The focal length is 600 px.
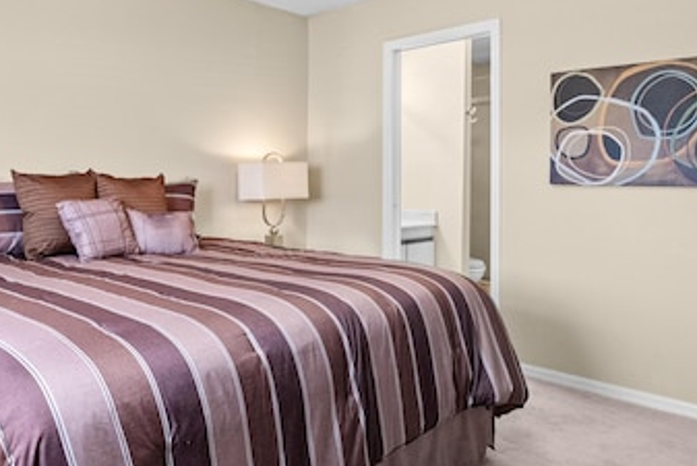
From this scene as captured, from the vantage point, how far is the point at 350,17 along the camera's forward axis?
4.48m

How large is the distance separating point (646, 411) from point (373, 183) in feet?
6.94

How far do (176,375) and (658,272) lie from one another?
2804 millimetres

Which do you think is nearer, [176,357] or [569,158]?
[176,357]

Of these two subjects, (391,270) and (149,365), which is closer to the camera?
(149,365)

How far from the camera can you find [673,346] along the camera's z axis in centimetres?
333

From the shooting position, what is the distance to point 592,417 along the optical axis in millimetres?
3182

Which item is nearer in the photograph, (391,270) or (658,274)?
(391,270)

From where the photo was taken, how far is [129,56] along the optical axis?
3487mm

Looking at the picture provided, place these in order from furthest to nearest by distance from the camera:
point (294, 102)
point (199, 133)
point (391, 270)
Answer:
point (294, 102), point (199, 133), point (391, 270)

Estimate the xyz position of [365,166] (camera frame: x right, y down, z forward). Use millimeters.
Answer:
(91, -503, 4499)

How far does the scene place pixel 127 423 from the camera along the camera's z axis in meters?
1.18

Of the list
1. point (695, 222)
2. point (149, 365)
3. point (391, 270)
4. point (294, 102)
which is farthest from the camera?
point (294, 102)

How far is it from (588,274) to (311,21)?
2764 millimetres

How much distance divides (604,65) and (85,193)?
2.82 metres

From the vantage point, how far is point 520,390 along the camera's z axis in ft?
8.14

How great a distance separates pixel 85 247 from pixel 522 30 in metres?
2.76

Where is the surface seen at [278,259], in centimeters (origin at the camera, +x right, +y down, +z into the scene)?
(-33, 11, 264)

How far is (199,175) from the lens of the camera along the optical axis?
398 cm

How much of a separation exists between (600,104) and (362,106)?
165 centimetres

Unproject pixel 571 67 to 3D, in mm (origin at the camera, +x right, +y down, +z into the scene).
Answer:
(1206, -933, 3501)

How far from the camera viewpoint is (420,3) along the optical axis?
408 centimetres

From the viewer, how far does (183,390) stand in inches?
51.4
